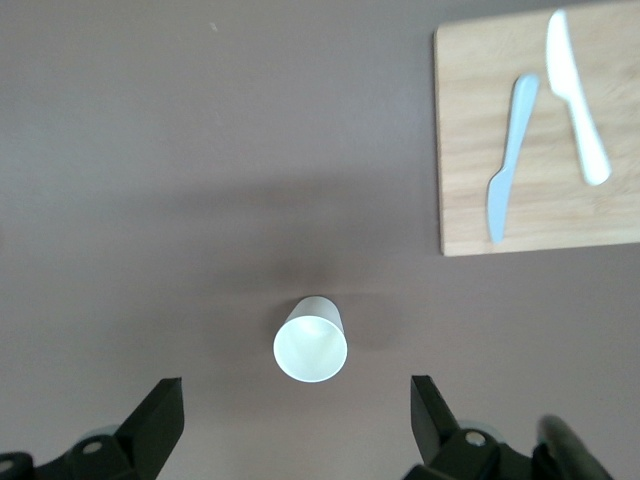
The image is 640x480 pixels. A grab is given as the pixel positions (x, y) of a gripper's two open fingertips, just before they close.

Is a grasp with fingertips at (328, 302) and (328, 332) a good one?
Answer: No

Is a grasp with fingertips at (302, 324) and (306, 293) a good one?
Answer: Yes

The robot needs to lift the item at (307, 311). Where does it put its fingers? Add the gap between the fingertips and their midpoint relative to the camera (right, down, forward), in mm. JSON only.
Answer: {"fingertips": [[314, 292], [314, 322]], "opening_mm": 35, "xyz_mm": [-9, 72, 422]}

